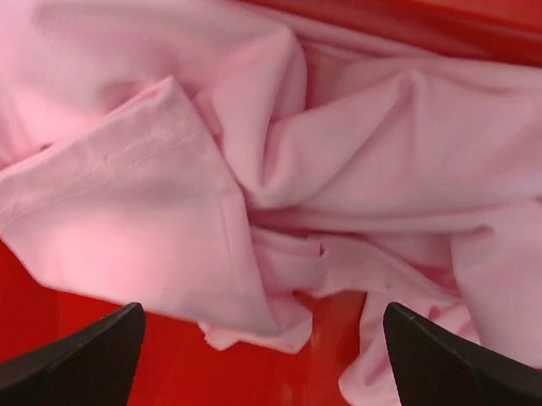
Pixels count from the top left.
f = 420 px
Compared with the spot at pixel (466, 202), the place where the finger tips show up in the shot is lower.
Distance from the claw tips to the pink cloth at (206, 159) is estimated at 56 millimeters.
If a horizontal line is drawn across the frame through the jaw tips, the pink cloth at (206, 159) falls above it.
